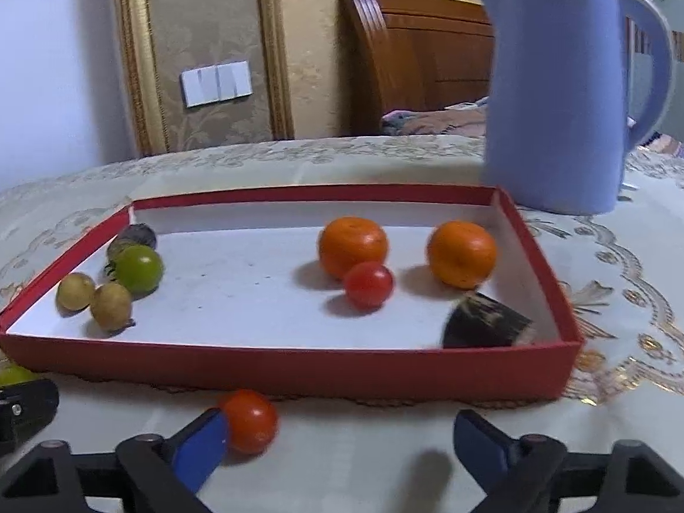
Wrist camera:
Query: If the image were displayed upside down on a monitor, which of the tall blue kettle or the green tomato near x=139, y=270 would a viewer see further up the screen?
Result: the green tomato
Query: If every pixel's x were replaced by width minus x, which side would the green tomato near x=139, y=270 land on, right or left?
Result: right
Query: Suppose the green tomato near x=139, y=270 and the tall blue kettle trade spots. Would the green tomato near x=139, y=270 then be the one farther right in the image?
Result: yes
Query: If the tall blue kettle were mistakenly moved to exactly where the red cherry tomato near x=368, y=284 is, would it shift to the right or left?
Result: left
